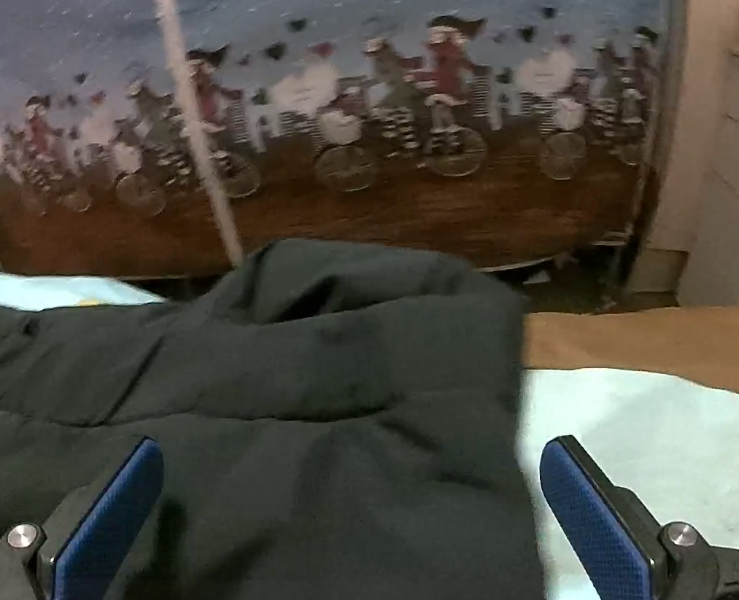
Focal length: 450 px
the spot at pixel 17,105 distance from lens (metres): 0.607
deeper of the blue bicycle-print wardrobe at pixel 287,23 and the spot at pixel 708,104: spot at pixel 708,104
farther object (the spot at pixel 440,178 | the spot at pixel 310,27): spot at pixel 440,178
the blue bicycle-print wardrobe at pixel 287,23–the spot at pixel 314,119 distance (metres): 0.154
the spot at pixel 314,119 camera distance (metres): 0.629
the spot at pixel 316,212 depth value (metres): 0.740
real distance the spot at pixel 708,104 to the spot at pixel 316,212 (metres): 0.785
